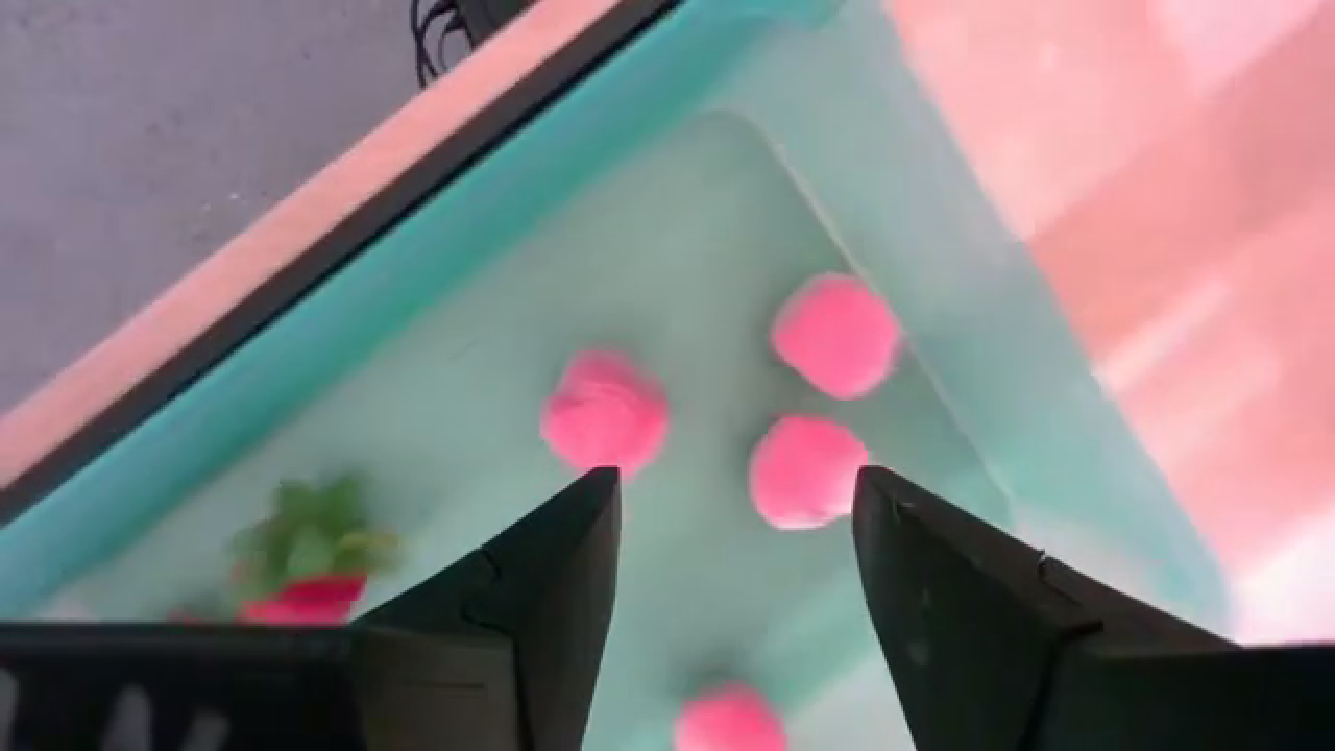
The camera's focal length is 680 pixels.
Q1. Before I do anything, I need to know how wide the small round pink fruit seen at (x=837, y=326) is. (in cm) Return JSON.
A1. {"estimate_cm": 3.3}

